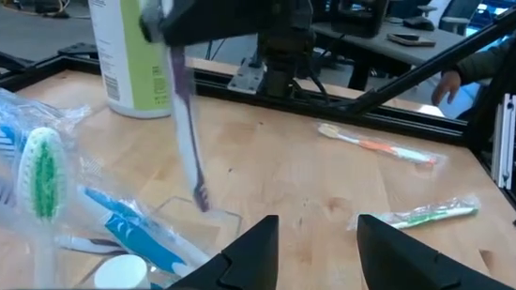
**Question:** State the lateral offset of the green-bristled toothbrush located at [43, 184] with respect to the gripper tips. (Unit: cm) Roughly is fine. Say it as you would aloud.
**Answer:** nine centimetres left

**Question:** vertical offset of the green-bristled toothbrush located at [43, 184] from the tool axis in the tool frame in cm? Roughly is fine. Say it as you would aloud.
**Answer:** two centimetres up

